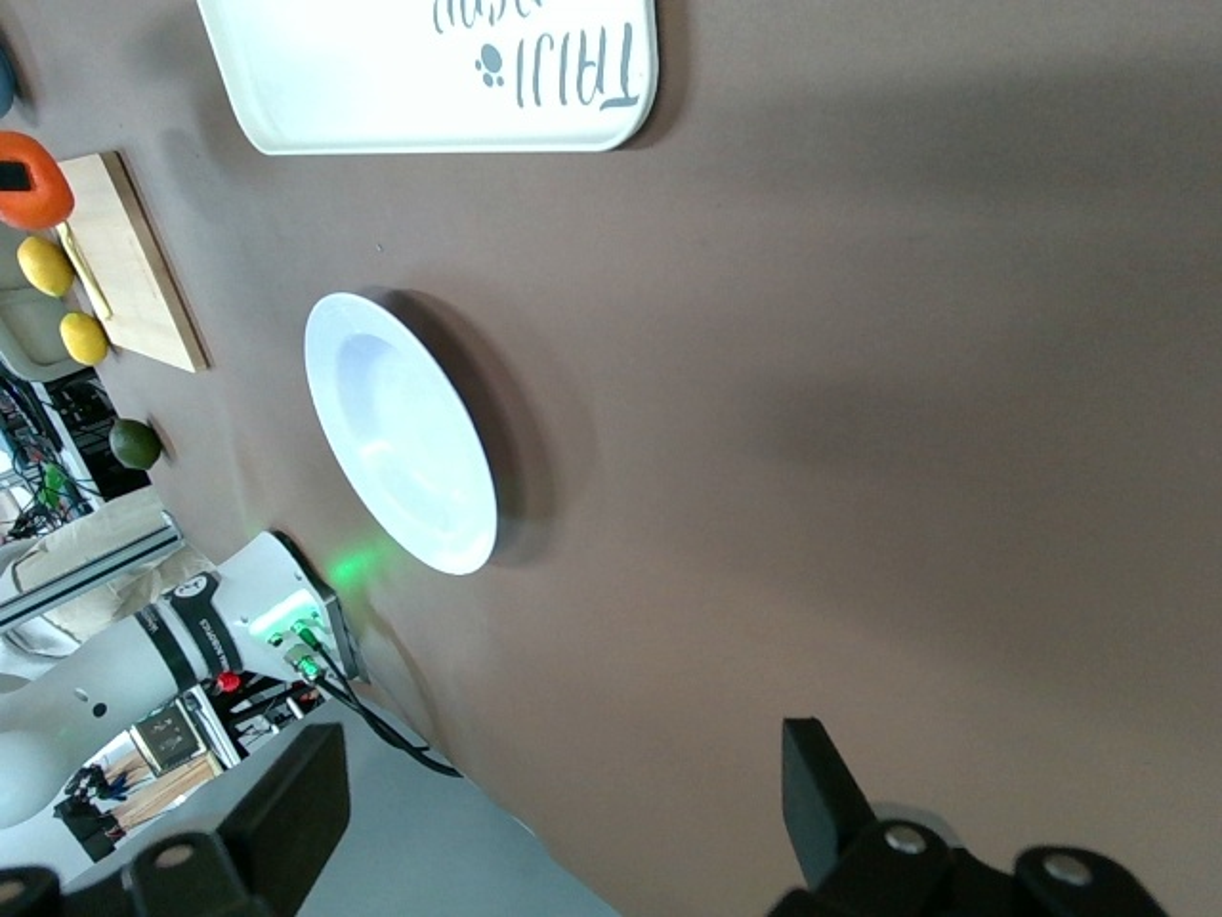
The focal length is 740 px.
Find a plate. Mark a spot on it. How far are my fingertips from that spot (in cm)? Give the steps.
Where the fingertips would meet: at (567, 730), depth ≈ 16.4 cm
Plate: at (396, 421), depth ≈ 57.0 cm
Ahead = object depth − fingertip depth = 57.0 − 16.4 = 40.6 cm
Right of the fingertips ≈ -15.9 cm
Down from the fingertips ≈ -9.1 cm
Straight-line distance = √(ahead² + right² + down²) = √(40.6² + (-15.9)² + (-9.1)²) = 44.5 cm
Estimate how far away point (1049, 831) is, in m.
0.329
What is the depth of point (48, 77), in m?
0.789
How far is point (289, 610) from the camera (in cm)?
90.5
